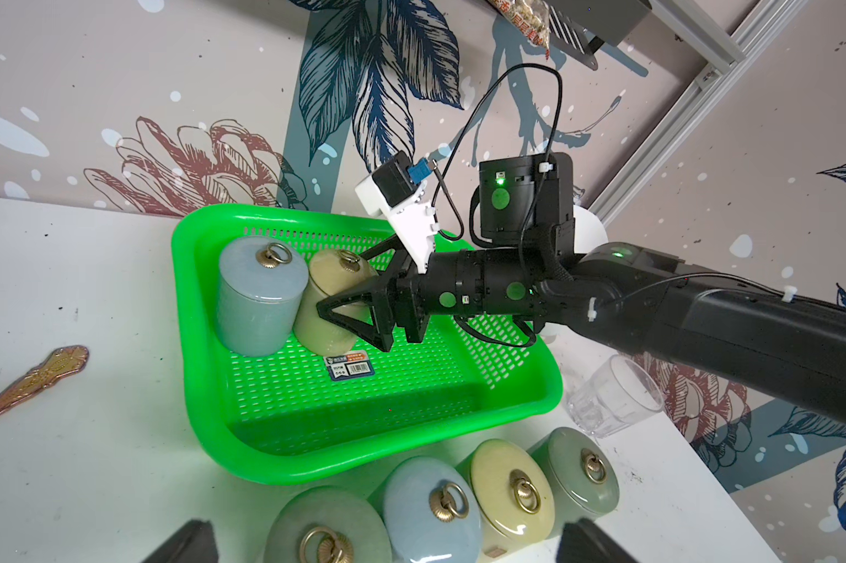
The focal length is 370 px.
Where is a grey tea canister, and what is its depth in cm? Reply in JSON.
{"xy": [261, 267], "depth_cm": 33.5}
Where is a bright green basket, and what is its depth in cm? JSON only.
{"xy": [287, 425], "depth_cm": 35.3}
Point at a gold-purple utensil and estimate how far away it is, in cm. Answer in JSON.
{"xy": [67, 359], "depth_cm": 31.2}
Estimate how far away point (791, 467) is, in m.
0.57
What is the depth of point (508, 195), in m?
0.29
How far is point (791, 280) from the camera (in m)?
0.57
